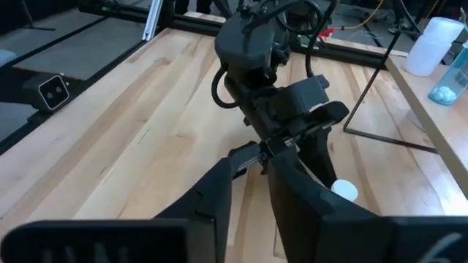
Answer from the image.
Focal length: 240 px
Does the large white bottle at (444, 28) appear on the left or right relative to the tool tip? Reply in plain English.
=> right
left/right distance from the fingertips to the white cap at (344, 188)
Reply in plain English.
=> About 110 mm right, I think.
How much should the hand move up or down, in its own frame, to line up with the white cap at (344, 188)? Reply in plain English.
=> Around 94 mm down, I think.
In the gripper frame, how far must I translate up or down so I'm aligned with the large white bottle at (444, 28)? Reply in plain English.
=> Shift 69 mm up to line up.
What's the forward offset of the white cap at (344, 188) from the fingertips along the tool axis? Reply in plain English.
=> I'd say 122 mm.
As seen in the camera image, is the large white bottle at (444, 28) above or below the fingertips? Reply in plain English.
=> The large white bottle at (444, 28) appears above the fingertips in the camera image.
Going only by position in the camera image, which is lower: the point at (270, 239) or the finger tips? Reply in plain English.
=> The point at (270, 239) is lower in the camera image.
